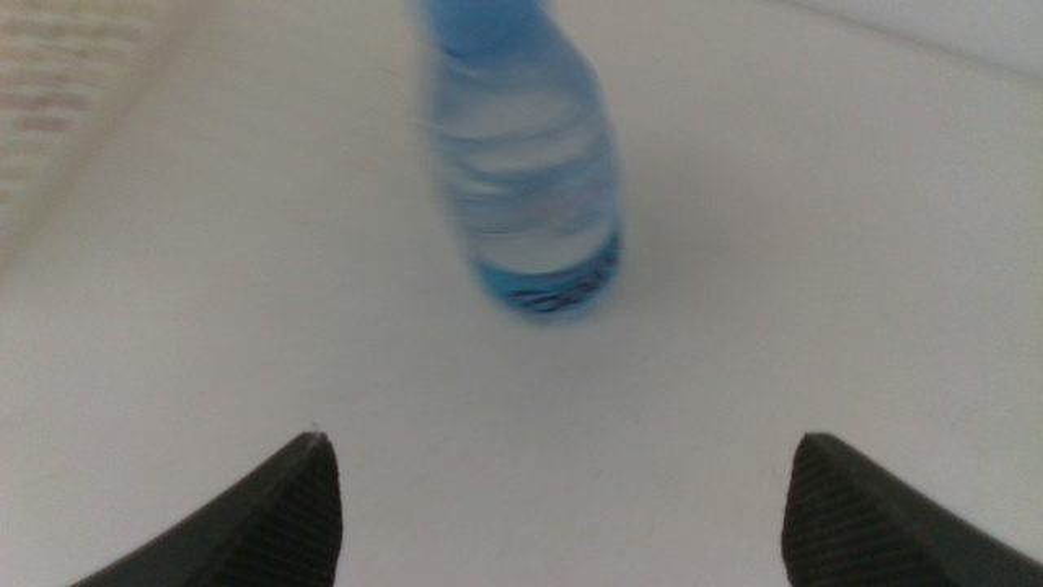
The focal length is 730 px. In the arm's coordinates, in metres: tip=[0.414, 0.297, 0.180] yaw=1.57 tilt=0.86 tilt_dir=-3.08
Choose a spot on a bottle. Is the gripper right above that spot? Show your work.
Bottle: pixel (530, 180)
Where the gripper would land: below the picture
Offset right in the picture ≈ -0.008 m
Offset up in the picture ≈ 0.110 m
Picture right, in the arm's axes = (cos(yaw), sin(yaw)) = (cos(1.57), sin(1.57)) = (0.001, 1.000)
Picture up, in the arm's axes = (-sin(yaw), cos(yaw)) = (-1.000, 0.001)
Move = offset right × picture right + offset up × picture up = -0.008 × (0.001, 1.000) + 0.110 × (-1.000, 0.001) = (-0.110, -0.008) m
Target = tip + move = (0.414, 0.297) + (-0.110, -0.008) = (0.304, 0.289) m
Distance to move = √((-0.110)² + (-0.008)²) = 0.110 m
Lined up (within 0.02 m)? 0.110 ≥ 0.02, so no
